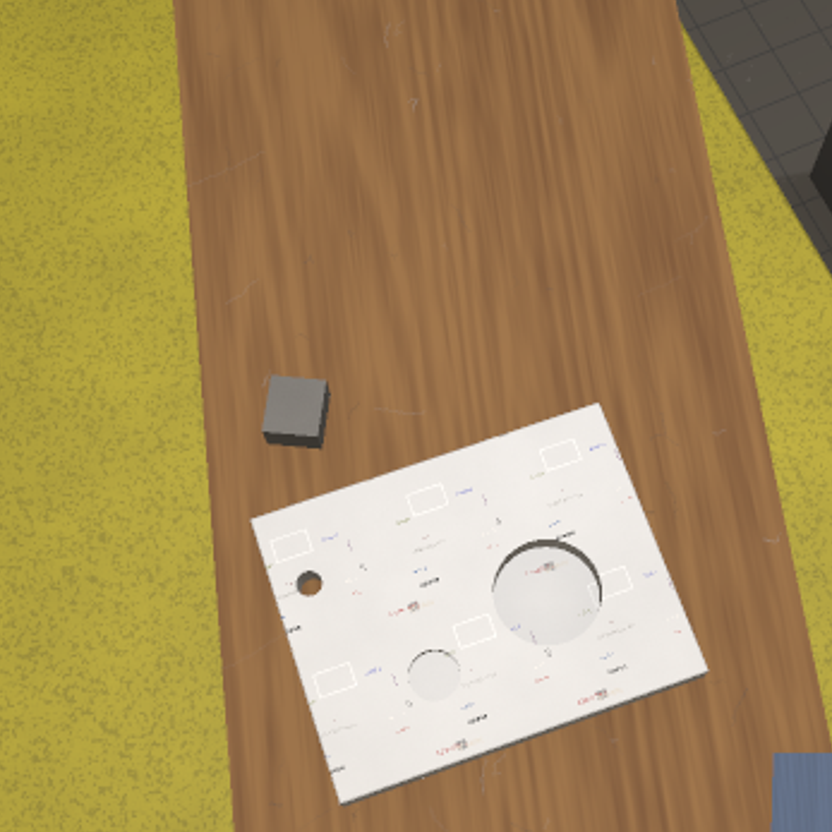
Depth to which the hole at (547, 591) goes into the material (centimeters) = 1
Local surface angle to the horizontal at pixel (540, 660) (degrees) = 0
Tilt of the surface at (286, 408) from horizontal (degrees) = 0
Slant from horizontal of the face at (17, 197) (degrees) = 0
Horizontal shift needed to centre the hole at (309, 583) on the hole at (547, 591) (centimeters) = 9
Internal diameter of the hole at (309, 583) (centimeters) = 1
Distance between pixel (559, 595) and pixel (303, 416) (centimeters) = 12
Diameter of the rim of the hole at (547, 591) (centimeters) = 4
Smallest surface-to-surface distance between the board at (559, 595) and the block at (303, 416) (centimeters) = 2
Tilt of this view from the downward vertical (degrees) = 22
